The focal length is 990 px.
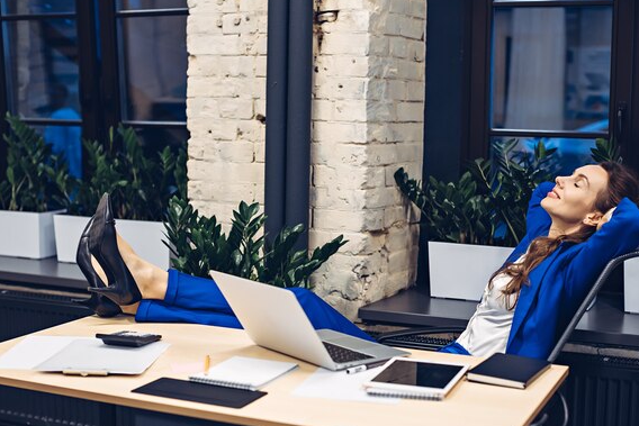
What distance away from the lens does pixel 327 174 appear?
12.7 feet

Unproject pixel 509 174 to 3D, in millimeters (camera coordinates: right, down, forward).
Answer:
(745, -150, 3871)

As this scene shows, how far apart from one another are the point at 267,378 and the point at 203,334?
0.58m

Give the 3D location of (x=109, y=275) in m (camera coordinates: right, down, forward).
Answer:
(-0.69, 0.21, 3.28)

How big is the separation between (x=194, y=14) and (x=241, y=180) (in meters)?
0.71

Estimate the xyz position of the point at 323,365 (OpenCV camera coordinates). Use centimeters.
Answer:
(1, 39, 248)

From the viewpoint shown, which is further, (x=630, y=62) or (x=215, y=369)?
(x=630, y=62)

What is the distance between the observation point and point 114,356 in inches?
101

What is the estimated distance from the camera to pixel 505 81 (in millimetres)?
4216

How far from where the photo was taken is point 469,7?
4197 millimetres

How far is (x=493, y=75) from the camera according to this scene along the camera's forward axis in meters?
4.23

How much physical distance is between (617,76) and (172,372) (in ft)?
7.84

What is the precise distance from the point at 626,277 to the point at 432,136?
1.06 m

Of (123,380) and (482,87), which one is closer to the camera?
(123,380)

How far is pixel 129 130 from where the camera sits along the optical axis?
4.59 meters

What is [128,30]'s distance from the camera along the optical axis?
195 inches

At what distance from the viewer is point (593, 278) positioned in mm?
3121

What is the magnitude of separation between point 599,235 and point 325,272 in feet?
3.98

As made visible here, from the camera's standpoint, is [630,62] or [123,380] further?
[630,62]

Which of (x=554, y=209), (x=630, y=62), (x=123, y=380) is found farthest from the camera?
(x=630, y=62)

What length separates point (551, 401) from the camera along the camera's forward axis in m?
3.04

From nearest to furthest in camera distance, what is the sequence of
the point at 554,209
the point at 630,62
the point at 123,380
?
the point at 123,380
the point at 554,209
the point at 630,62

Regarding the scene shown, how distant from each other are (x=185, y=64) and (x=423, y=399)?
116 inches
